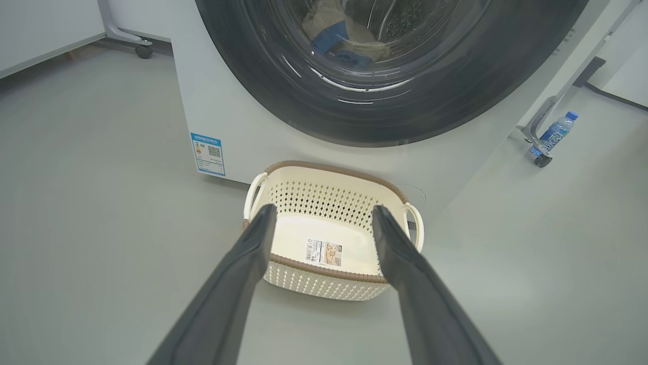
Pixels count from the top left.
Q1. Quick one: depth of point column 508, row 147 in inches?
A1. 45.0 inches.

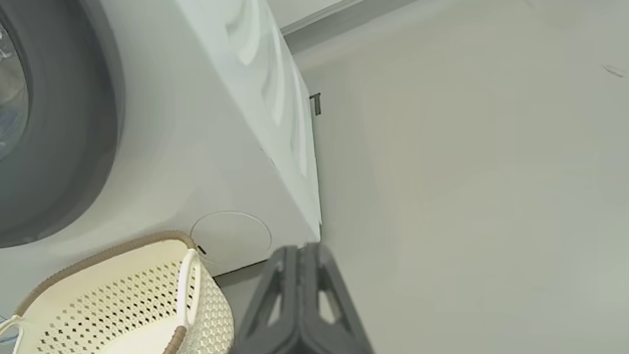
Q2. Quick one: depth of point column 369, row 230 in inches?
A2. 29.2 inches.

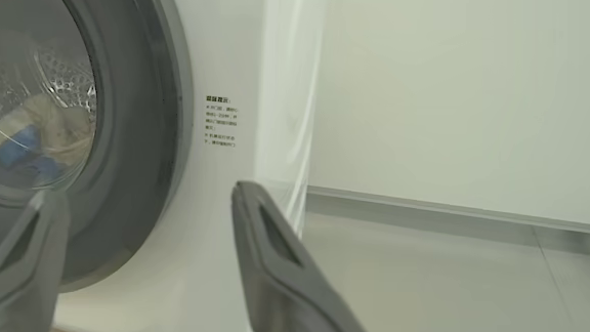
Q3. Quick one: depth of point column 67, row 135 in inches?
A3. 24.8 inches.

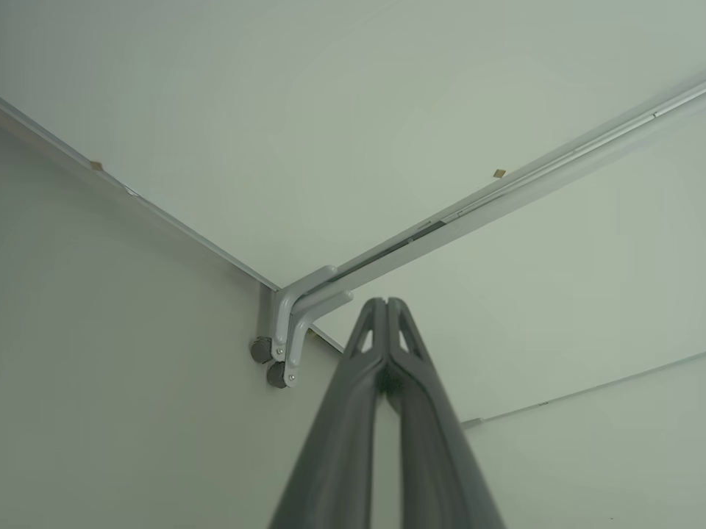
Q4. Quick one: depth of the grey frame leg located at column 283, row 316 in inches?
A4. 37.1 inches.

